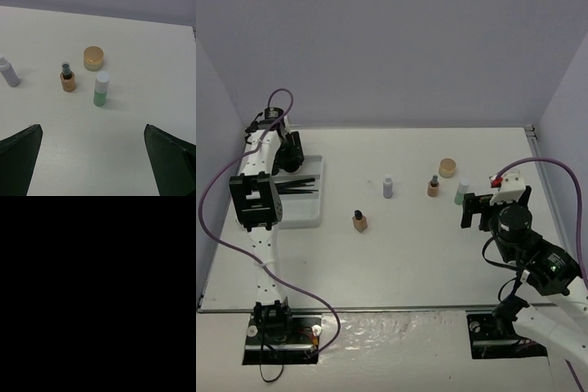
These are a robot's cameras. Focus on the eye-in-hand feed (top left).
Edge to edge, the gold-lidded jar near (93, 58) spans 0.054 m.
